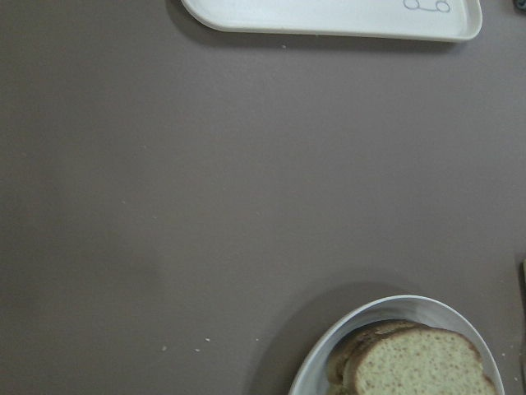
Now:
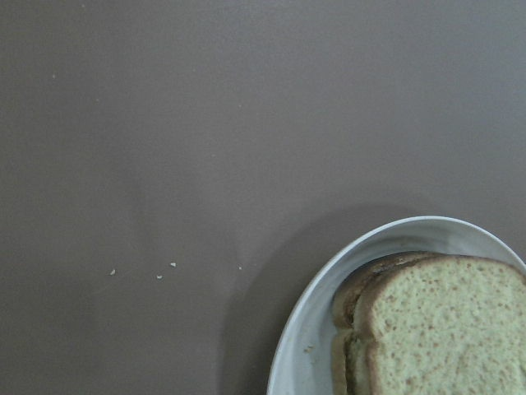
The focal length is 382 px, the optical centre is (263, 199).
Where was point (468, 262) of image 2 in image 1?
[428, 333]
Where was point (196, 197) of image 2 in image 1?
[224, 286]
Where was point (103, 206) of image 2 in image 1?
[157, 298]
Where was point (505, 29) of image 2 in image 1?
[460, 130]
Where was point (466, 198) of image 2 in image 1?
[430, 271]
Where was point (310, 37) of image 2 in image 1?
[307, 154]
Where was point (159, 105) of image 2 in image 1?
[196, 218]
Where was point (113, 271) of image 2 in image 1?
[164, 348]
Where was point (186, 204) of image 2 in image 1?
[216, 292]
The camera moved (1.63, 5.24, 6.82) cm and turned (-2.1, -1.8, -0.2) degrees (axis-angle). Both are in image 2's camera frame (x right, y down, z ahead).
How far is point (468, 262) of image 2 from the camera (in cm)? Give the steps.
In image 1: (428, 333)
Lens distortion: small
Without the rotation = (428, 333) rotated by (2.1, 1.8, 0.2) degrees = (440, 320)
Parallax in y = 320 - 262 = 58 px
Pixels from centre = 320 - 199 = 121 px
Depth = (focal length * move down - pixels from centre * move ahead) / parallax = (382 * 5.24 - 121 * 6.82) / 58 = (2001.68 - 825.22) / 58 = 1176.46 / 58 = 20.3 cm
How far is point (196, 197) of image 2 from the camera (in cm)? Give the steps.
In image 1: (224, 286)
Lens distortion: small
Without the rotation = (224, 286) rotated by (2.1, 1.8, 0.2) degrees = (236, 271)
Parallax in y = 271 - 197 = 74 px
Pixels from centre = 271 - 199 = 72 px
Depth = (focal length * move down - pixels from centre * move ahead) / parallax = (382 * 5.24 - 72 * 6.82) / 74 = (2001.68 - 491.04) / 74 = 1510.64 / 74 = 20.4 cm
